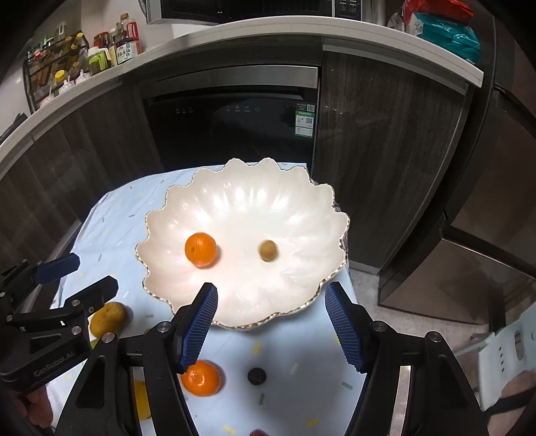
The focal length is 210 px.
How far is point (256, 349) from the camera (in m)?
0.214
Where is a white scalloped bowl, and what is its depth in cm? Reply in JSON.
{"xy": [244, 205], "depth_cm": 35.2}
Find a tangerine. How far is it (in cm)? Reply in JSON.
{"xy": [200, 247], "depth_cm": 26.8}
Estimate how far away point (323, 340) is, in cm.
21.6
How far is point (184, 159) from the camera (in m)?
0.663
